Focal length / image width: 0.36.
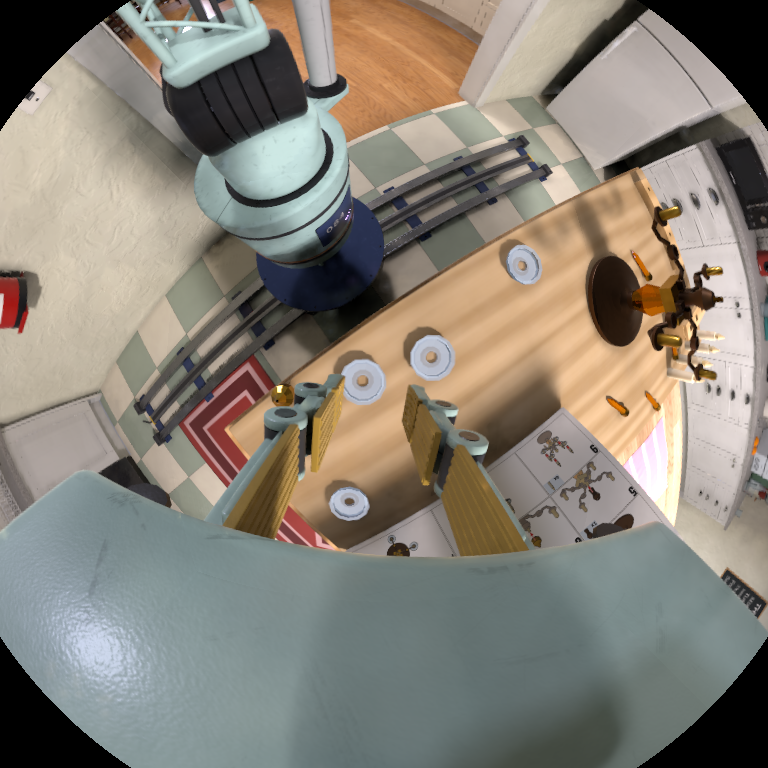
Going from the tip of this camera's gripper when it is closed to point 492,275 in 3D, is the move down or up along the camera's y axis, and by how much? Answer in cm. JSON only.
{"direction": "up", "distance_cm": 16.4}

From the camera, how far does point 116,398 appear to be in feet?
3.94

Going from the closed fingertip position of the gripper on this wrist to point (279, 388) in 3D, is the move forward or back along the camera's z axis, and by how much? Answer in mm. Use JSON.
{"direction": "forward", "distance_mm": 123}

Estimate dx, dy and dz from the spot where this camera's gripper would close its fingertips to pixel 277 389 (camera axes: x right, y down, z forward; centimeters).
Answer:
(-12.3, -1.1, 12.2)

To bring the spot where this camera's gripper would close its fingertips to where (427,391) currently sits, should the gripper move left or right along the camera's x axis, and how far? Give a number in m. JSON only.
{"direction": "right", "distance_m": 0.064}

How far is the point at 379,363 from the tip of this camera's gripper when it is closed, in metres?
0.15

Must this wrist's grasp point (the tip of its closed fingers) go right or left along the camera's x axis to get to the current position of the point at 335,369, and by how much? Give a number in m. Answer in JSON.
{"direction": "left", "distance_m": 0.054}

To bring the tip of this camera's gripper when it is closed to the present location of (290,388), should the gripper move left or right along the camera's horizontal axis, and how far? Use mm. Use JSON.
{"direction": "left", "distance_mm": 109}

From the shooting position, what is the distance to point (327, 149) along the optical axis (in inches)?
13.28

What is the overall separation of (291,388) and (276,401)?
3.1 cm

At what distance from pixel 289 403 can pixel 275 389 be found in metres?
0.03

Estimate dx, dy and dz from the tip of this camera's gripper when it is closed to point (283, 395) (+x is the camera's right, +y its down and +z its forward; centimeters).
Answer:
(-11.3, -0.4, 11.8)

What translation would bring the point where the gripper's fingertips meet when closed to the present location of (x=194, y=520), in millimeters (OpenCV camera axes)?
(-18, 0, -172)

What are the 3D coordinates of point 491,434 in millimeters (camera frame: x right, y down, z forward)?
(155, 73, 376)

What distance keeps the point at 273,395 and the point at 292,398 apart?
0.02 meters

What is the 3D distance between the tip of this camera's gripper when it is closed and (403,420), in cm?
3.1

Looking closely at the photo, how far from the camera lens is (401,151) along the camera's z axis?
3.513 feet

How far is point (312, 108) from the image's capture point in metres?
0.24

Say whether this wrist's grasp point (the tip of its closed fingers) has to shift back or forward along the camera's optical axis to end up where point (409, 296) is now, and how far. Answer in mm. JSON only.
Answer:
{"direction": "forward", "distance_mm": 134}

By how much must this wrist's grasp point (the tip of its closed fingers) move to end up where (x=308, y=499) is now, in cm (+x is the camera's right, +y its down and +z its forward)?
(-10.5, 15.4, 17.9)
